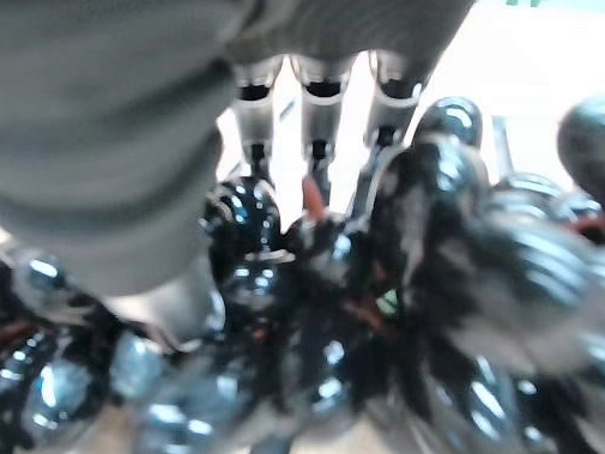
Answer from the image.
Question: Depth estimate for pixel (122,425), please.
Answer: 109 mm

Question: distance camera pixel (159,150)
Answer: 72 mm

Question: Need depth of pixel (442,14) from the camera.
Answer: 87 mm

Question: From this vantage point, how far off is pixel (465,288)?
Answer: 99 mm

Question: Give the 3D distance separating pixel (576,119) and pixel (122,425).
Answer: 168 mm

